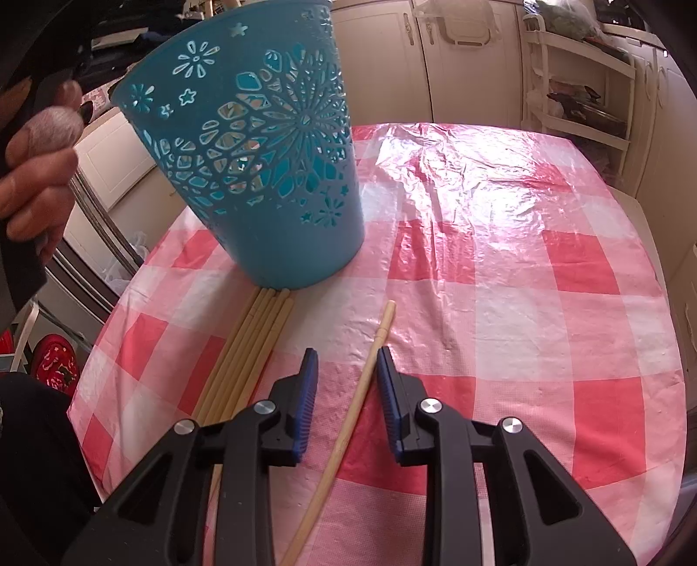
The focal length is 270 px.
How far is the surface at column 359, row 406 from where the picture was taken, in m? 0.12 m
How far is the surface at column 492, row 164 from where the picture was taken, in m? 0.22 m
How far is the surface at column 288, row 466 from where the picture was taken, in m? 0.07 m
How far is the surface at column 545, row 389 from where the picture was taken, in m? 0.10 m
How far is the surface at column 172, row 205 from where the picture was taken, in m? 1.04 m
